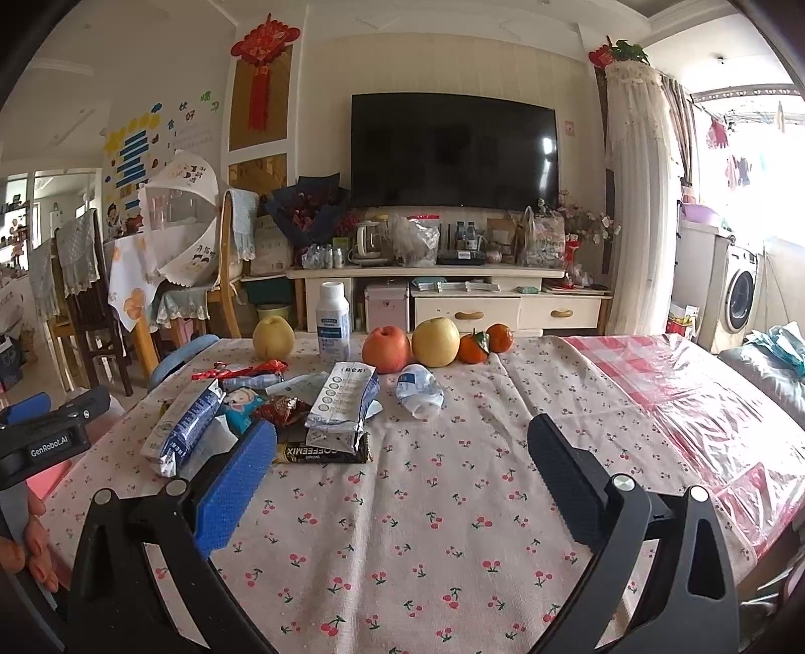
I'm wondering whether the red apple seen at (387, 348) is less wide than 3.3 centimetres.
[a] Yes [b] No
b
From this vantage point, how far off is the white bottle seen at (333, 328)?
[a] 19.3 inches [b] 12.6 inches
a
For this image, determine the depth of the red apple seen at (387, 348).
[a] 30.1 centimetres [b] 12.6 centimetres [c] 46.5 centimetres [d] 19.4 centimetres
c
